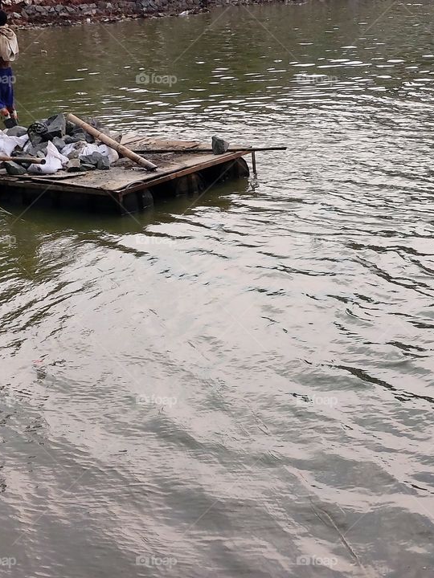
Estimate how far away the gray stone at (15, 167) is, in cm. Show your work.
Edge pixels: (3, 167), (24, 167)
Physical size ≈ 32.5 cm
Size in the image = 24 - 3 = 21 px
Focal length ≈ 780 px
Depth = focal length * physical size / size in the image = 780 * 32.5 / 21 = 1207.1 cm
